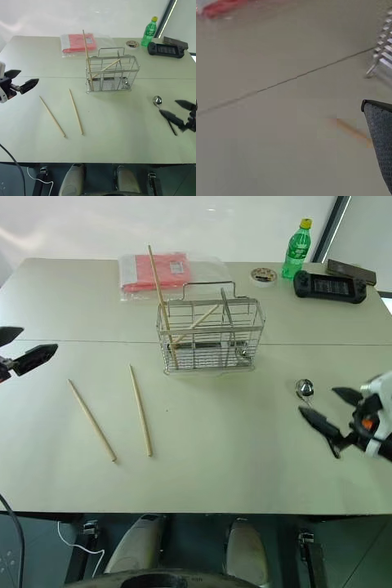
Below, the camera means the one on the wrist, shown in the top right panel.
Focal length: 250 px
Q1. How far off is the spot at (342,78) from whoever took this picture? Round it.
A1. 32 centimeters.

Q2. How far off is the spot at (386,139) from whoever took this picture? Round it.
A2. 9 centimeters.

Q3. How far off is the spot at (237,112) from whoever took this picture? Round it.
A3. 28 centimeters.

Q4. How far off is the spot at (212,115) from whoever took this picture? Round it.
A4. 27 centimeters.

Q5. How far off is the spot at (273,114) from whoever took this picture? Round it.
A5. 28 centimeters.

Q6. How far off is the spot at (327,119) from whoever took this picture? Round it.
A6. 28 centimeters.

